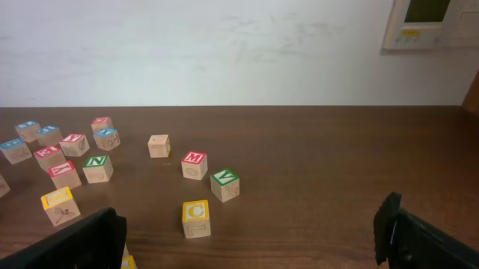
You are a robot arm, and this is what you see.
<question>Verify: width of the block at (x=195, y=161) > 2 centimetres?</question>
<answer>yes</answer>
<question>Tell me the width of the wooden cube at (x=197, y=227) in the real world.</question>
<answer>The wooden cube at (x=197, y=227) is roughly 3.0 centimetres across.</answer>
